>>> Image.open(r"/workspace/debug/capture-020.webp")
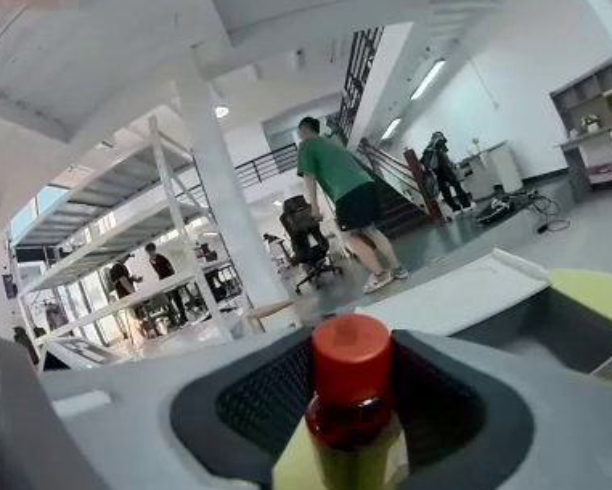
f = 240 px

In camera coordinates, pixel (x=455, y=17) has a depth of 6.5ft.
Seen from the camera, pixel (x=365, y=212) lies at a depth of 6.0ft.
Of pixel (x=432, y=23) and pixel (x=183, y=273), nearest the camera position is pixel (x=183, y=273).
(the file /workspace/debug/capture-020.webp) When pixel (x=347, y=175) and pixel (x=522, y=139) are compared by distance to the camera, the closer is pixel (x=347, y=175).
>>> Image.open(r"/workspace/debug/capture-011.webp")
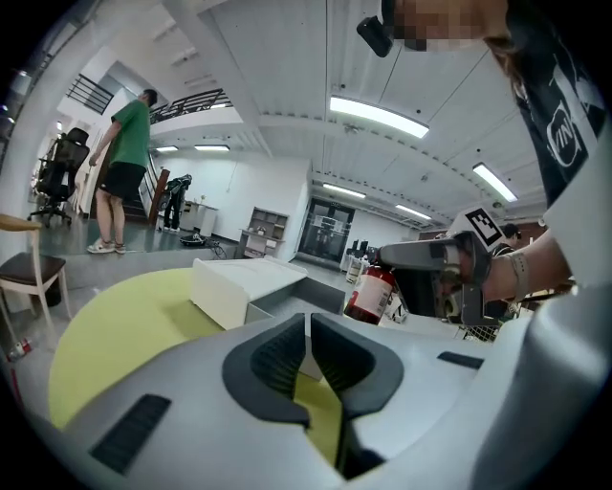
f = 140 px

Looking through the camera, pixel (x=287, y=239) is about 11.2ft away.
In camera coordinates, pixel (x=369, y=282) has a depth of 0.5ft.
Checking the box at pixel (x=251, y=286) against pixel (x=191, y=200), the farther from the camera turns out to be pixel (x=191, y=200).
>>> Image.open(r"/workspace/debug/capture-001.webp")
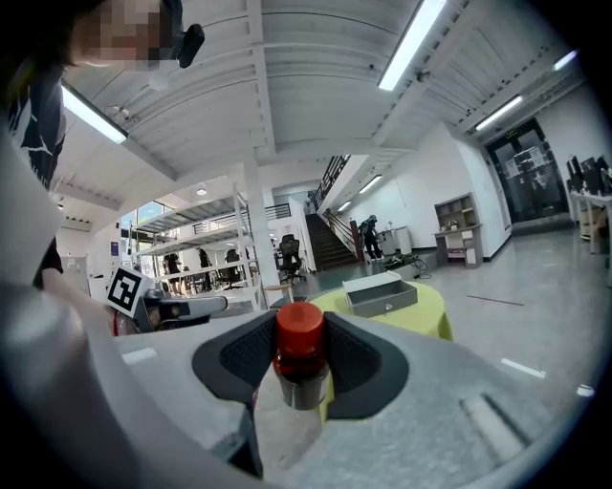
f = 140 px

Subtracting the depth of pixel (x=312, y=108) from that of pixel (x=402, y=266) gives 2.6ft.
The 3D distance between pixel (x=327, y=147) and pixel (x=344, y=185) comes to 6.6ft.
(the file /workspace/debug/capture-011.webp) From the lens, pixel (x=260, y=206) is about 11.0ft away.
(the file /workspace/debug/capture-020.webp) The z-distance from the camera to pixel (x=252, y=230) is 6.3ft.
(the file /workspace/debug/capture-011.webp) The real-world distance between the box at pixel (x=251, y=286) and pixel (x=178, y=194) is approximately 11.6ft.
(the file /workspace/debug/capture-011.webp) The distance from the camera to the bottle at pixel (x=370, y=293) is 0.5ft.
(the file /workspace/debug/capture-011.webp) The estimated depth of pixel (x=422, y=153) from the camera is 6.2ft.
